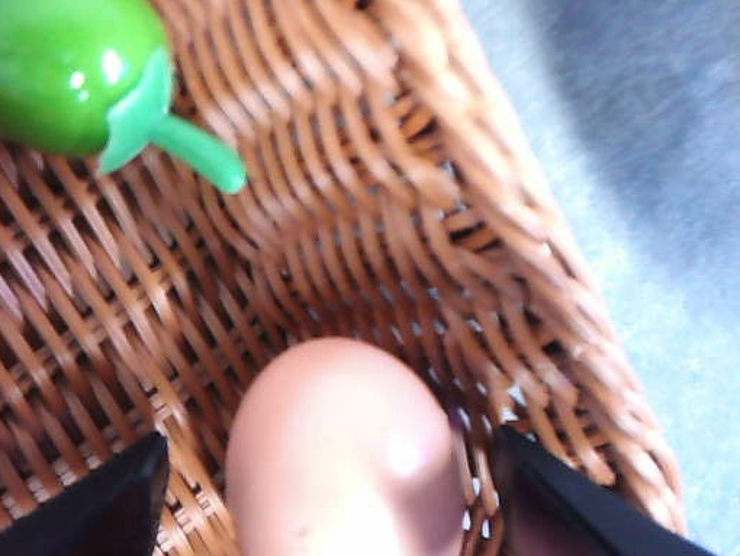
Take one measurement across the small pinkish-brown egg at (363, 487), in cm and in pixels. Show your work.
Actual size ≈ 4.4 cm
Opposite edges: (227, 487), (465, 487)
Apparent size = 465 - 227 = 238 px
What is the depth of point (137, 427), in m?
0.135
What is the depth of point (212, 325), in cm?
14.0
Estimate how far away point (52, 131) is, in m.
0.100
